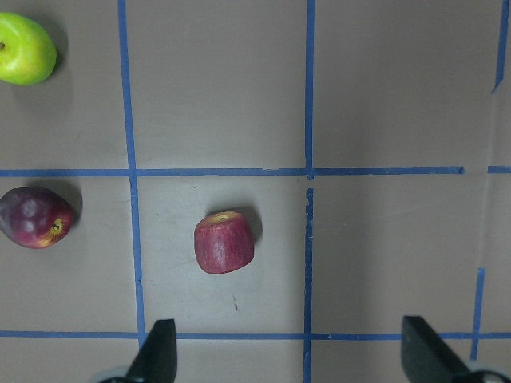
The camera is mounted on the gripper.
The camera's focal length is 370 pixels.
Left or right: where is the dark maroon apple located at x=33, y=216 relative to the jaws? left
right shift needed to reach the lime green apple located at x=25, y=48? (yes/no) no
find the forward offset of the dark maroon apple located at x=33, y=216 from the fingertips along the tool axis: roughly 29.0cm
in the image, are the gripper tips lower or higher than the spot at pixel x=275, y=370 higher
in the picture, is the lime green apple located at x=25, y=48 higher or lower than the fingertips higher
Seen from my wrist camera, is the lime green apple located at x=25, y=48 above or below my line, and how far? 19.3cm up
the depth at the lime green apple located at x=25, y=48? roughly 42.3cm
